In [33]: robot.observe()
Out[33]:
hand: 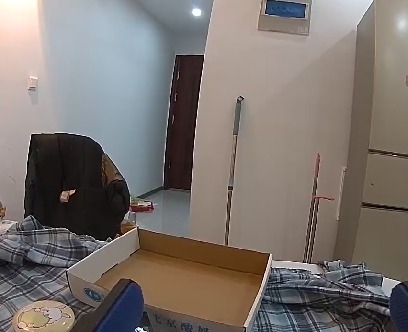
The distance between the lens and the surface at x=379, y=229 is 1164 millimetres.
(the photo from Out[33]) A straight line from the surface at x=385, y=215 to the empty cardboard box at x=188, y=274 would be 1117 millimetres long.
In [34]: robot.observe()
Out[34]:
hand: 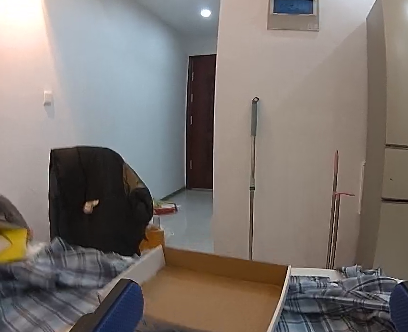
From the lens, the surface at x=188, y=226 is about 3050 millimetres away.
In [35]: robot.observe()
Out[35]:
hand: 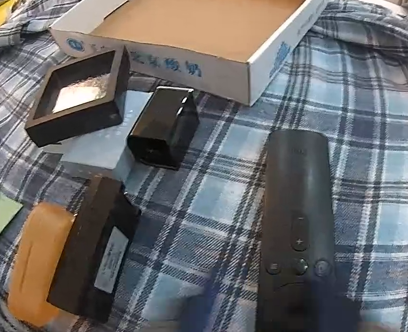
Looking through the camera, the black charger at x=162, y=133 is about 160 millimetres away.
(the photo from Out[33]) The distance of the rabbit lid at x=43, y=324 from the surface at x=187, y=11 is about 3824 millimetres.
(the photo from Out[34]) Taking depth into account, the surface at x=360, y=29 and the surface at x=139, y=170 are 2748 millimetres apart.
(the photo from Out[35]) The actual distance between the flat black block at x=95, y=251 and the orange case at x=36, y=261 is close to 30 millimetres.
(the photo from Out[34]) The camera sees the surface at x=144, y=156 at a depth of 3592 millimetres.
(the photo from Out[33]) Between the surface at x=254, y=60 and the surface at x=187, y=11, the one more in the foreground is the surface at x=254, y=60.
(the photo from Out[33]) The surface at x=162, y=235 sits 487 millimetres from the camera.
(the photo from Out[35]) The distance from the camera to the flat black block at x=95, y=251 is 126 millimetres.
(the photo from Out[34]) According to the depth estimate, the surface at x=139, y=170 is 3470 millimetres from the camera.
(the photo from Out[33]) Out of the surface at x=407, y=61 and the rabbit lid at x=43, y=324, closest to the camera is the rabbit lid at x=43, y=324.
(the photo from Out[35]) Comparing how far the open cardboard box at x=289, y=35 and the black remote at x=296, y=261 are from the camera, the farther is the open cardboard box.
